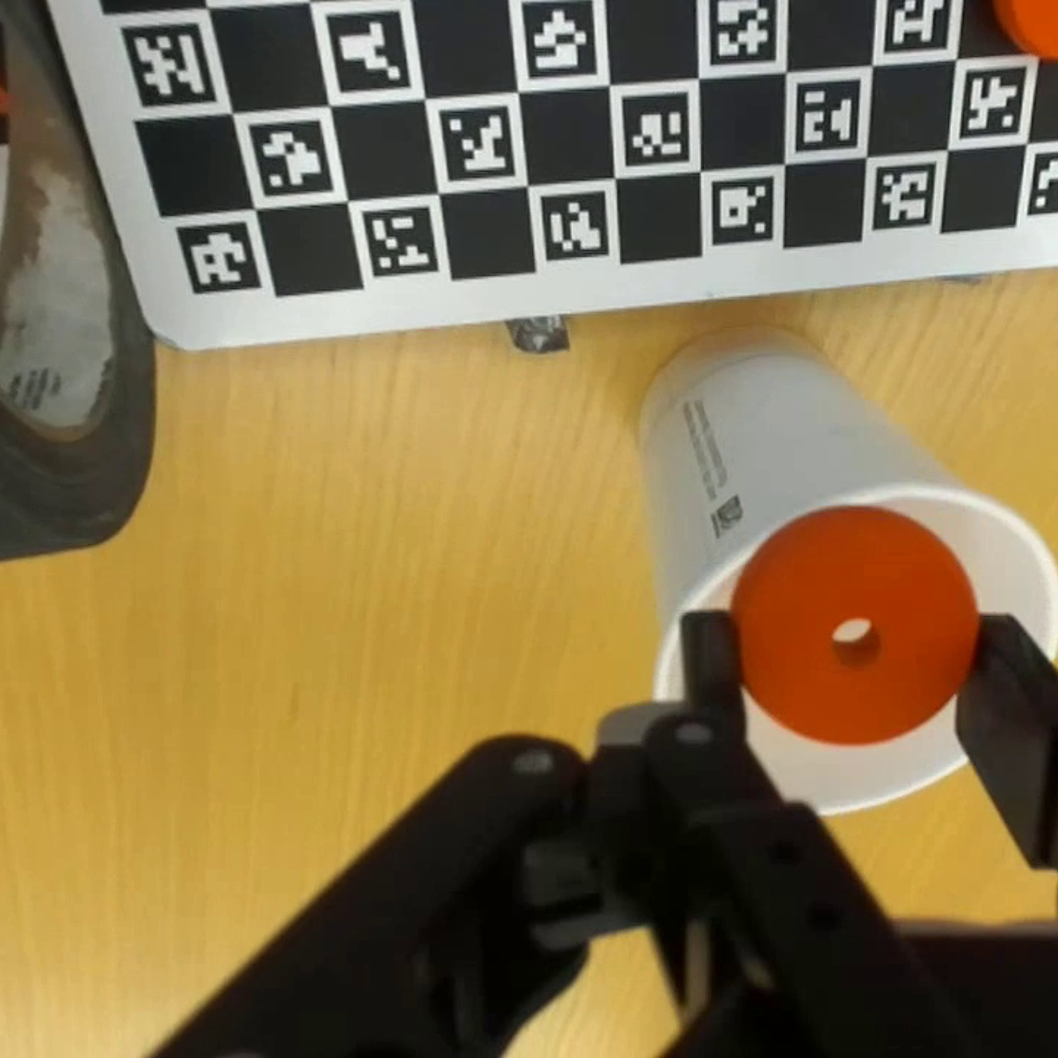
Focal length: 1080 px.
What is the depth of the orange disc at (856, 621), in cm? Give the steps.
Real size ≈ 3.8 cm
Endpoints: (837, 507), (877, 743)
Size in the image = √((877 − 837)² + (743 − 507)²) = 239 px
Distance = focal length × real size / size in the image = 1080 × 3.8 / 239 = 17.2 cm
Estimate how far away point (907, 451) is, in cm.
22.0
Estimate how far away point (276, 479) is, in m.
0.29
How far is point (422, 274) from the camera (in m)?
0.25
